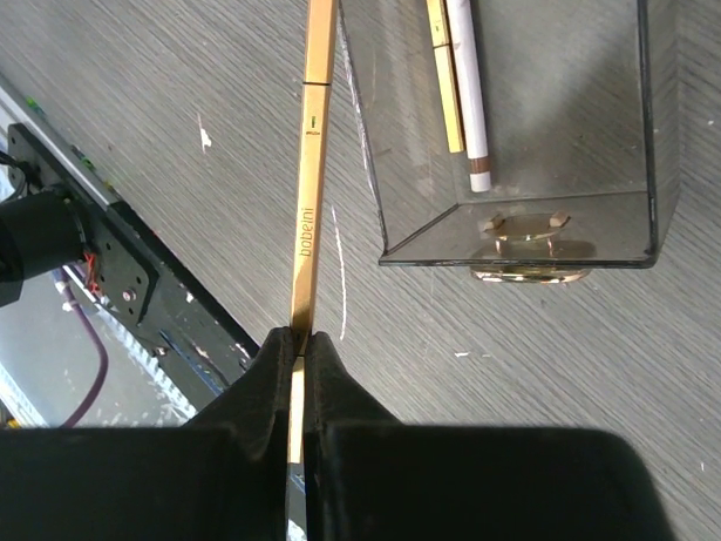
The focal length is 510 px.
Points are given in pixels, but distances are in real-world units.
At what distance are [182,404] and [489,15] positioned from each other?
1.217 feet

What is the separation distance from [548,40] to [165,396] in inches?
15.58

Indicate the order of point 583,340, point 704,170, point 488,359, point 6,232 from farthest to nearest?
point 6,232, point 488,359, point 583,340, point 704,170

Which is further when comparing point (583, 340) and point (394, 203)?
point (583, 340)

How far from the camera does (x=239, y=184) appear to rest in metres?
0.294

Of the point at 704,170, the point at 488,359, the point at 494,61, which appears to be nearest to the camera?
the point at 704,170

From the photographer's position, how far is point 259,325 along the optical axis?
33.1 cm

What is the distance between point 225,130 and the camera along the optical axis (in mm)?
284

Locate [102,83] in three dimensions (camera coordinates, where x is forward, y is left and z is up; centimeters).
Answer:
(33.0, 17.7, 12.8)

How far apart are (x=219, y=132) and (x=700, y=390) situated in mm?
257

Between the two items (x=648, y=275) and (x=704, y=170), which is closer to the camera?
(x=704, y=170)

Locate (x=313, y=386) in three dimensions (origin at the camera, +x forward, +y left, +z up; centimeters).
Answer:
(9.5, 0.9, -2.2)

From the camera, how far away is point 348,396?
9.2 centimetres

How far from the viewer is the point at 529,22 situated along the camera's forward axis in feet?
0.611

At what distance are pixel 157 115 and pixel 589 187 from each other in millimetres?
251

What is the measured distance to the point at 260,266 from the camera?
309 mm

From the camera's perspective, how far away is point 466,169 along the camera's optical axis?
21.8 cm

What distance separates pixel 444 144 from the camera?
0.721ft

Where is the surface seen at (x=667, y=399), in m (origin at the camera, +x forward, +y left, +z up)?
(0.210, -0.119, -0.051)

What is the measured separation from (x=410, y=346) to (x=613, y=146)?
5.23 inches

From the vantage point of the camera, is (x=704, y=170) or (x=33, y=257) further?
(x=33, y=257)

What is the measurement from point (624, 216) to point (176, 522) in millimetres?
164

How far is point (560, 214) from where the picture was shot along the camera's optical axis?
18.0cm
